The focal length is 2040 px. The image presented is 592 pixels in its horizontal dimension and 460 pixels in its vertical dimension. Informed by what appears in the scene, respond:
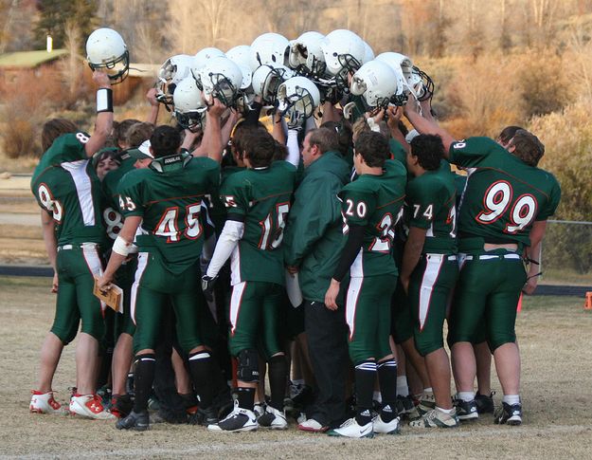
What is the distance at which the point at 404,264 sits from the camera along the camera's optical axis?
46.9ft

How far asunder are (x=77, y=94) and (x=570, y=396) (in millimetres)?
58537

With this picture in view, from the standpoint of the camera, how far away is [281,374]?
1394cm

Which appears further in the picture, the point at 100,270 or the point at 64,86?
the point at 64,86

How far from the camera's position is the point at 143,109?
70.1 meters

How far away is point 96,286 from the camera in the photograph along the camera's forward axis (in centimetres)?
1426

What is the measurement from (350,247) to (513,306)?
2077mm

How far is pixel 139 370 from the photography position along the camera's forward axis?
13.6m

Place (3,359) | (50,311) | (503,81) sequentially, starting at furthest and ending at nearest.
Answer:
(503,81)
(50,311)
(3,359)

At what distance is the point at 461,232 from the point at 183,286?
7.31 ft

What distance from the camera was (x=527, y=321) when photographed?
29078 mm

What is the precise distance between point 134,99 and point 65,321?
5770cm

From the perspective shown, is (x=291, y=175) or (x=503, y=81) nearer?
(x=291, y=175)

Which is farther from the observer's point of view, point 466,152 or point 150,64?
point 150,64

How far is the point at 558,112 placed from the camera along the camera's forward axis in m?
67.6

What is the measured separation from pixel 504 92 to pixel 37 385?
55.4 meters

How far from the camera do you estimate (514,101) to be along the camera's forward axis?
71625 mm

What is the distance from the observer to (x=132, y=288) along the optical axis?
1409cm

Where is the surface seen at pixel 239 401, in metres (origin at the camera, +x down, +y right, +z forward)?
(1.15, -0.38, 13.71)

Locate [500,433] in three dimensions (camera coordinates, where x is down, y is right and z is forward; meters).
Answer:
(1.37, 1.37, 13.70)

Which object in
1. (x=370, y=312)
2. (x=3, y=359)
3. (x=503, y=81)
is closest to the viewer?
(x=370, y=312)

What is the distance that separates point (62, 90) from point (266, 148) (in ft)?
201

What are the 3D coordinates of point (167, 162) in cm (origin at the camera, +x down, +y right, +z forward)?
(-44, -85, 1343)
